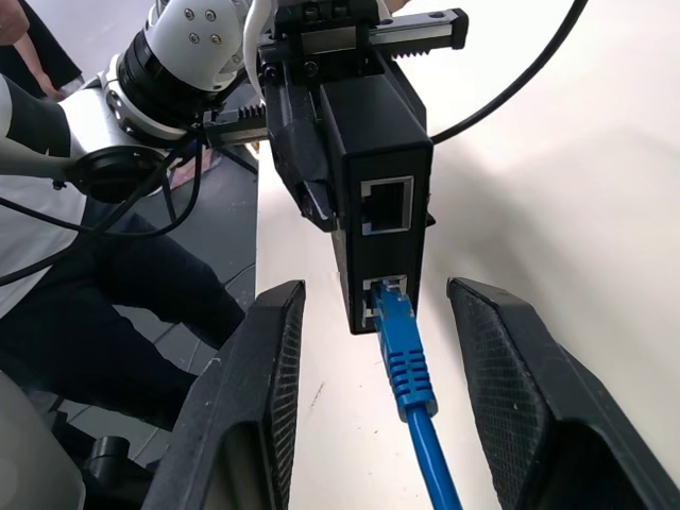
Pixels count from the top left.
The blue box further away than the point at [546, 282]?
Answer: I can't spot any blue box.
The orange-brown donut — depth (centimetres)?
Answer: No orange-brown donut in view, so I can't say.
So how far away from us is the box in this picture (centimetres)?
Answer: About 10.0 centimetres.
